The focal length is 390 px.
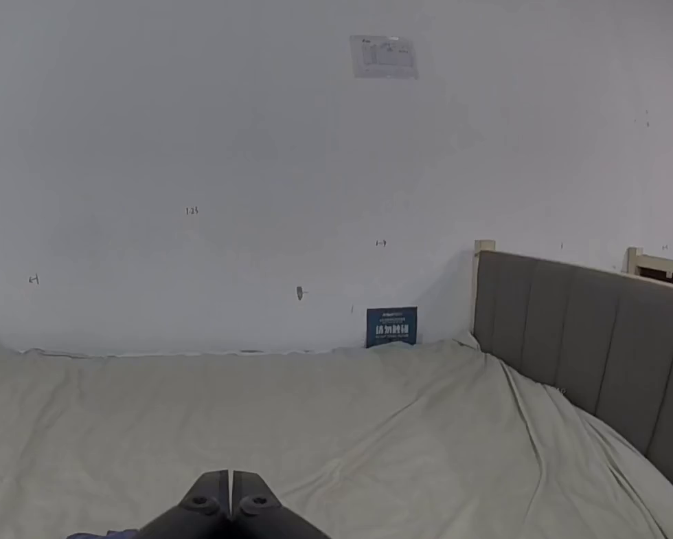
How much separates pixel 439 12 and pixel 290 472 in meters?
1.504

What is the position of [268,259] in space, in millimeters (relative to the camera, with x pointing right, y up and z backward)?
(-216, 33, -1241)

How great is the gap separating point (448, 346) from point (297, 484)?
80.6cm

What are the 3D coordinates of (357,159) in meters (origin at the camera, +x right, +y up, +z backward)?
(0.077, 0.354, -1.249)

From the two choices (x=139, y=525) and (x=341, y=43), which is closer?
(x=139, y=525)

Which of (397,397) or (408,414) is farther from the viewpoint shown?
(397,397)

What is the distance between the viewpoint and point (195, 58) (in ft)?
3.727

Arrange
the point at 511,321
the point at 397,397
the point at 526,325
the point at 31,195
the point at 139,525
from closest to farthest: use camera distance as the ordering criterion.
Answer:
1. the point at 139,525
2. the point at 397,397
3. the point at 526,325
4. the point at 511,321
5. the point at 31,195

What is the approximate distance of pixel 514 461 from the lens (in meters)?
0.572

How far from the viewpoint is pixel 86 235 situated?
1.141 meters

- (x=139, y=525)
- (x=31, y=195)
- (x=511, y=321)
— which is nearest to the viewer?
(x=139, y=525)

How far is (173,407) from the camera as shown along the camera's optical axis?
75.8 cm

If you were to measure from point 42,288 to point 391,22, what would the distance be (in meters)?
1.583

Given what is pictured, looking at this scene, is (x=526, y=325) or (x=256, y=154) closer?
(x=526, y=325)

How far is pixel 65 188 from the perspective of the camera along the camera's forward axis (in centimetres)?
111.2

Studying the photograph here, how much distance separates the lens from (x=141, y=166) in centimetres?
114.9

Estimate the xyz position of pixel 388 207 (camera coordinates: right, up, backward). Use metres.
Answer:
(0.174, 0.200, -1.279)

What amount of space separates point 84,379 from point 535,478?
105.9 cm

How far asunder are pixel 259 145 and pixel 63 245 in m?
0.772

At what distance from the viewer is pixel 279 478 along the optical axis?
1.770 feet

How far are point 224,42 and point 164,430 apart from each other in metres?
1.191

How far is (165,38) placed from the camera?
1.110 m

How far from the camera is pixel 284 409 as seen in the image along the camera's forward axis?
0.785 m
